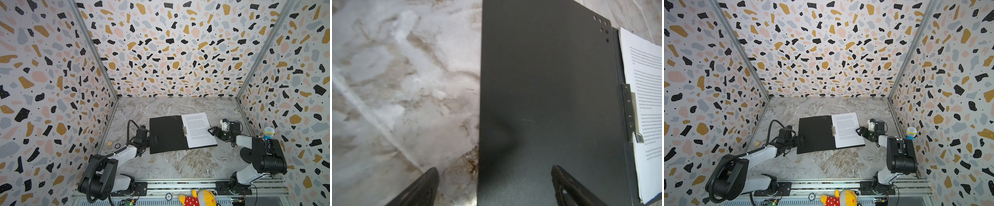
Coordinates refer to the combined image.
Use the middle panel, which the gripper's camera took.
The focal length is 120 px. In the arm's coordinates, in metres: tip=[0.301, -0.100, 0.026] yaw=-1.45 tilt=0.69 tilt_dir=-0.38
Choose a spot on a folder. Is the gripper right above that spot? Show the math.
Folder: pixel (546, 71)
Where the gripper would land: (488, 169)
Error right in the picture ≈ 0.074 m
Error up in the picture ≈ 0.099 m
Picture right, in the arm's axes = (cos(yaw), sin(yaw)) = (cos(-1.45), sin(-1.45)) = (0.121, -0.993)
Picture up, in the arm's axes = (-sin(yaw), cos(yaw)) = (0.993, 0.121)
Move = error right × picture right + error up × picture up = 0.074 × (0.121, -0.993) + 0.099 × (0.993, 0.121) = (0.107, -0.062) m
Target = tip + move = (0.301, -0.100) + (0.107, -0.062) = (0.408, -0.162) m
Length of the move = √(0.107² + (-0.062)²) = 0.124 m
Lined up (within 0.02 m)? 0.124 ≥ 0.02, so no
